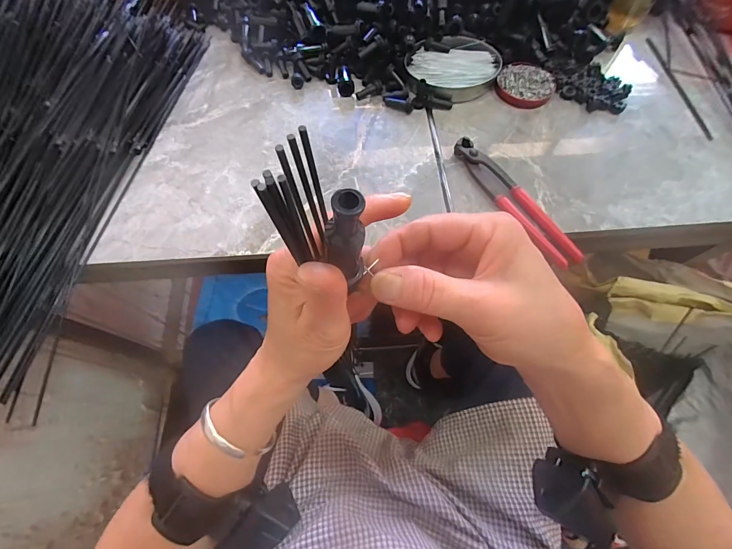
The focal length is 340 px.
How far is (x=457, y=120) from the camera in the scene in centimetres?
47.6

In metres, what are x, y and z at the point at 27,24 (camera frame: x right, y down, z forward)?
(-0.412, -0.305, 0.419)

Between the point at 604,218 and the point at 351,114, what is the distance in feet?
1.142

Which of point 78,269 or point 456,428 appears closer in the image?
point 78,269

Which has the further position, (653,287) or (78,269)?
(653,287)

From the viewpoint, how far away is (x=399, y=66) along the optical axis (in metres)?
0.485

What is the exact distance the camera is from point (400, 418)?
3.285 ft

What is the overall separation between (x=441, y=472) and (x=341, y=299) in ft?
1.241

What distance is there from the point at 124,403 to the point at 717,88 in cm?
122.4

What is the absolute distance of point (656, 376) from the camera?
0.627 meters

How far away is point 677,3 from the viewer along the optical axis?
528 mm

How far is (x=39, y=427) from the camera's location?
1.967ft

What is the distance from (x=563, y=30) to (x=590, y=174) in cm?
24.8

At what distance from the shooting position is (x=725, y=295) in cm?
53.6

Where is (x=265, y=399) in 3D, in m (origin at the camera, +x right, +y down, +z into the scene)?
(-0.065, 0.081, 0.223)

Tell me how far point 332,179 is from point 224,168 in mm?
139

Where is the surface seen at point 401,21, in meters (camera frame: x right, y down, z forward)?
(0.050, -0.355, 0.482)

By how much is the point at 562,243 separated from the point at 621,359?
0.236m

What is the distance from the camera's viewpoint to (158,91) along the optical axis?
0.468 metres

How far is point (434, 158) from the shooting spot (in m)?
0.447

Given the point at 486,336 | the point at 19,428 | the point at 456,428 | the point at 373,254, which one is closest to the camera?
the point at 486,336

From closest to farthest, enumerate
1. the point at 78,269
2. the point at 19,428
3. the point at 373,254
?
the point at 373,254
the point at 78,269
the point at 19,428

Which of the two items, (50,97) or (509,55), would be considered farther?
(509,55)
